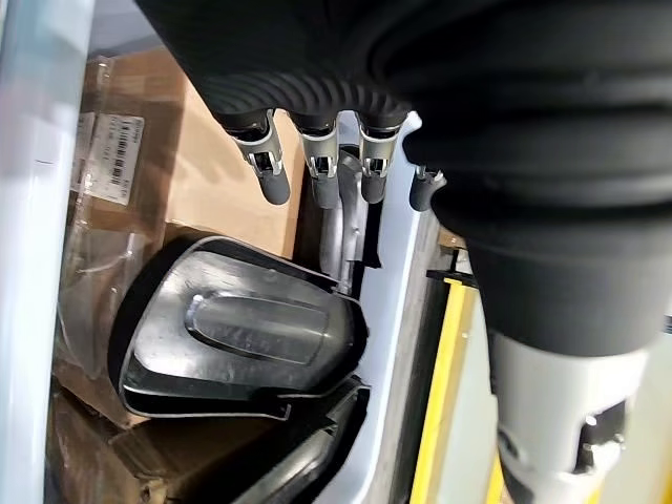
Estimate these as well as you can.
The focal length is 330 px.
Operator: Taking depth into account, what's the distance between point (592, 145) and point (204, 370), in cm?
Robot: approx 28.0 cm
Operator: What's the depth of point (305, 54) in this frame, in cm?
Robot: Looks like 6.8 cm.
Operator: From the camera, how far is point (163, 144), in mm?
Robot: 239 mm.
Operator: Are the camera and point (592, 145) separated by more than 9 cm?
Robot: No.
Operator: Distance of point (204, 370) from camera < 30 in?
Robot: Yes.
